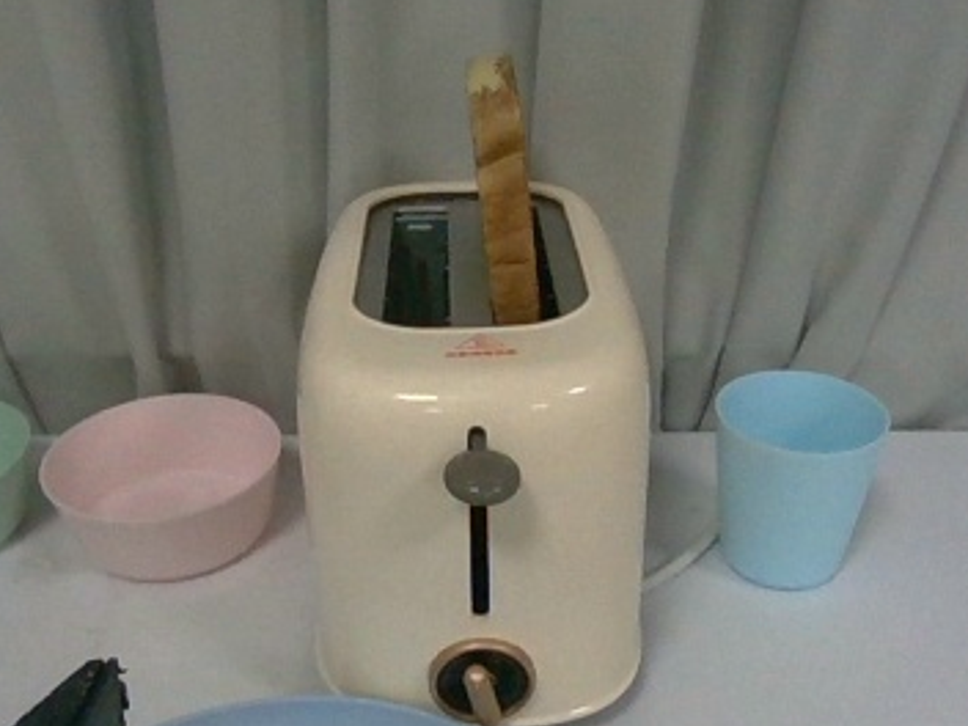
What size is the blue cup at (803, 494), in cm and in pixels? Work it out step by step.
Actual size ≈ 10.0 cm
Opposite edges: (803, 372), (803, 587)
Size in pixels = 587 - 372 = 215 px
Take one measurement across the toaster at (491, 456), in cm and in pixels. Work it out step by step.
Actual size ≈ 12.1 cm
Opposite edges: (301, 456), (647, 456)
Size in pixels = 647 - 301 = 346 px
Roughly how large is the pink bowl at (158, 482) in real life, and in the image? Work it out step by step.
Actual size ≈ 11.1 cm
Opposite edges: (42, 486), (273, 486)
Size in pixels = 273 - 42 = 231 px
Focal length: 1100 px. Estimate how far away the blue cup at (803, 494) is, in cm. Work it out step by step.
Distance = focal length · actual size / size in pixels = 1100 · 10.0 / 215 = 51.2 cm
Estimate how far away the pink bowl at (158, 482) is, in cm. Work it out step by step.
Distance = focal length · actual size / size in pixels = 1100 · 11.1 / 231 = 52.9 cm
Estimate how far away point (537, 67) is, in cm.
49.2
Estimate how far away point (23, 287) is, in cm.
56.9
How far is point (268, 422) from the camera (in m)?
0.569
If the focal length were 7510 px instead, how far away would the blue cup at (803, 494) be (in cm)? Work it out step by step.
Distance = focal length · actual size / size in pixels = 7510 · 10.0 / 215 = 349.3 cm
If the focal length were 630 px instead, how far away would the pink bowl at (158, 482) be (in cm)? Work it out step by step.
Distance = focal length · actual size / size in pixels = 630 · 11.1 / 231 = 30.3 cm
